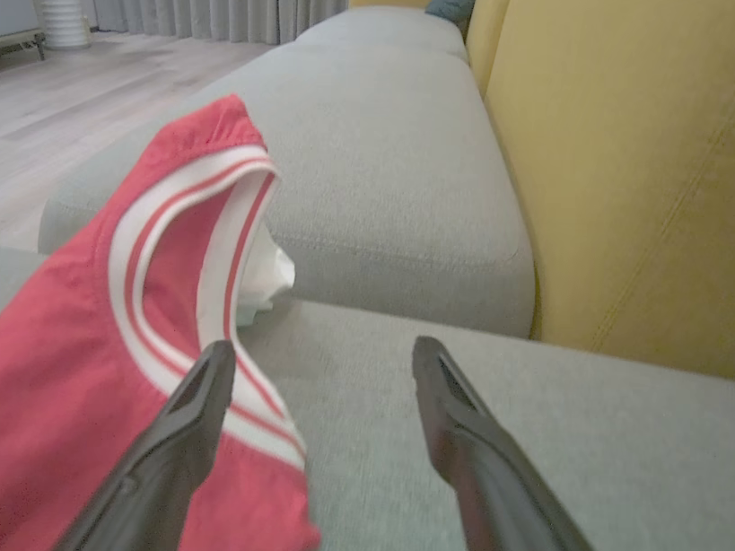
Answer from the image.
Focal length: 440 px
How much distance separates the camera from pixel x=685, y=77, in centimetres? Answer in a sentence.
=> Pixel x=685, y=77 sits 33.7 cm from the camera.
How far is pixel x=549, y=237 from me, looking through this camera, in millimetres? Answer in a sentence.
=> From where the picture was taken, pixel x=549, y=237 is about 512 mm away.
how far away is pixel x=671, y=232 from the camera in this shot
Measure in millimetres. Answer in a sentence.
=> The z-distance from the camera to pixel x=671, y=232 is 351 mm.
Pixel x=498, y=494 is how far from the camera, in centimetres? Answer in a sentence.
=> The depth of pixel x=498, y=494 is 6.7 cm.
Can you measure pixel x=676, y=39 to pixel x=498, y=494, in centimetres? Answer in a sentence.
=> The 3D distance between pixel x=676, y=39 and pixel x=498, y=494 comes to 40.9 cm.
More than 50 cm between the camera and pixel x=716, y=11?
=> No
